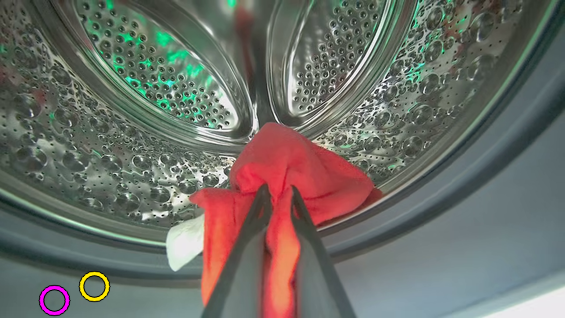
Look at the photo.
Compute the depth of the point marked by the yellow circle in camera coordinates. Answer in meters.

Approximately 0.125m

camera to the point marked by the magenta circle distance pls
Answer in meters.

Approximately 0.108m

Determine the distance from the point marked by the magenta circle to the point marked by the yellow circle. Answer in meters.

Approximately 0.020m

